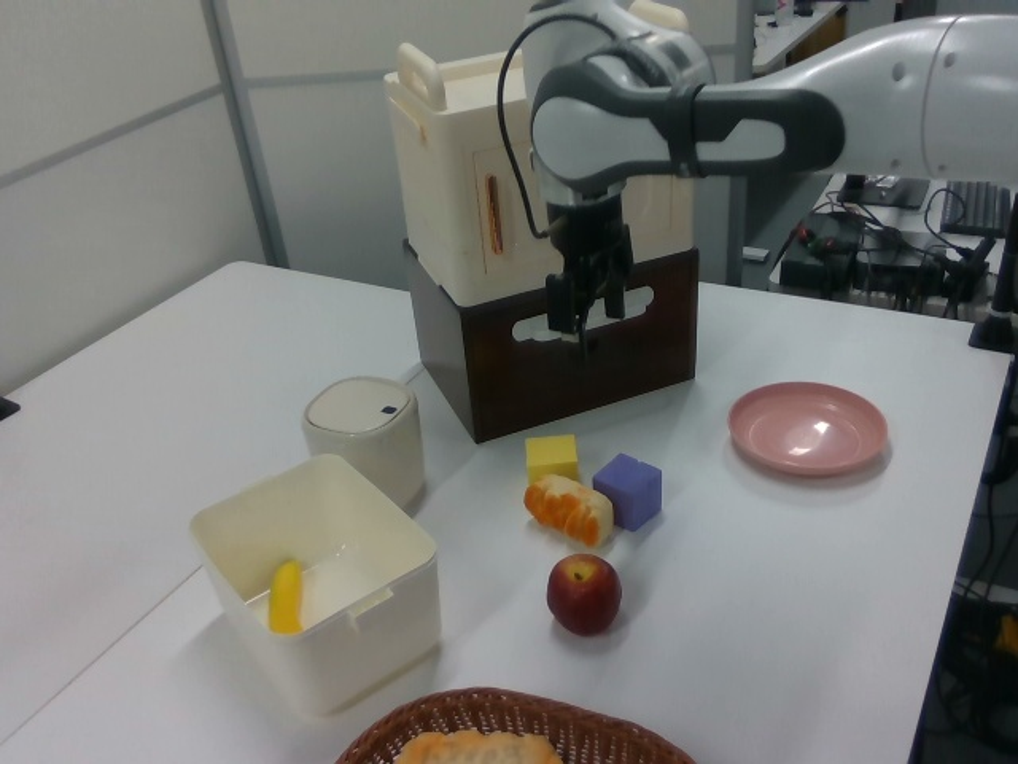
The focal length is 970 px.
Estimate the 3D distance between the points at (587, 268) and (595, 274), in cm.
1.1
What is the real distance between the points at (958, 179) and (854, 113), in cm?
8.6
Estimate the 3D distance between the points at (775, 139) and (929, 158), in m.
0.103
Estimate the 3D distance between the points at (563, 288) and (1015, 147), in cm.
42.8
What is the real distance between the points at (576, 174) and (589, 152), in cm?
2.7
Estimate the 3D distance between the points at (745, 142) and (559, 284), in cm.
28.9
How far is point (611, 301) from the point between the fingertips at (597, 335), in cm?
4.7
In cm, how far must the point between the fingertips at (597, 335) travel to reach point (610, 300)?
4.8
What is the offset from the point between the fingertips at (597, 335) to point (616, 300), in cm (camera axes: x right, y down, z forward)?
2.2, -3.9, 1.7
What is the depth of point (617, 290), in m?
1.054
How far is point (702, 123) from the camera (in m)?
0.706
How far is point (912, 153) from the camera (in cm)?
66.6
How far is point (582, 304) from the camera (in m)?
0.978
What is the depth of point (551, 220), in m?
0.959
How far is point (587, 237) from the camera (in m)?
0.945
